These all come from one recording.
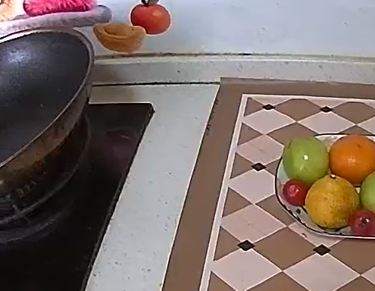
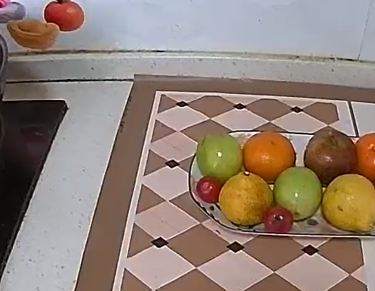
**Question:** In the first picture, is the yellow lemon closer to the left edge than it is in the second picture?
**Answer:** no

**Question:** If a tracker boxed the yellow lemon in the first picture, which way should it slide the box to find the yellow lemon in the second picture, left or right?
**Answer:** left

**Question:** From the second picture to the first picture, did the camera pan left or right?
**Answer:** left

